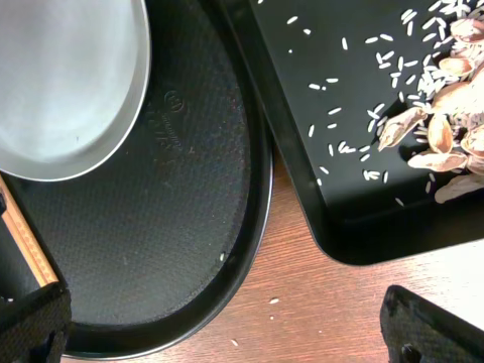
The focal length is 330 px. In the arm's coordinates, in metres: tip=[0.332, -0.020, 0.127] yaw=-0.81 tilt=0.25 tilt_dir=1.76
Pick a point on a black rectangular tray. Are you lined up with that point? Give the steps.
Black rectangular tray: at (369, 231)
Spot straight below the gripper: (264, 184)
Offset right in the picture ≈ 0.066 m
Offset up in the picture ≈ -0.030 m
Picture right, in the arm's axes = (cos(yaw), sin(yaw)) = (cos(-0.81), sin(-0.81)) = (0.689, -0.724)
Picture up, in the arm's axes = (-sin(yaw), cos(yaw)) = (0.724, 0.689)
Move = offset right * picture right + offset up * picture up = 0.066 * (0.689, -0.724) + (-0.030) * (0.724, 0.689) = (0.024, -0.068) m
Goal = tip + move = (0.332, -0.020) + (0.024, -0.068) = (0.356, -0.088) m
Length of the move = sqrt(0.024^2 + (-0.068)^2) = 0.072 m
Lined up (within 0.02 m)? 0.072 >= 0.02, so no
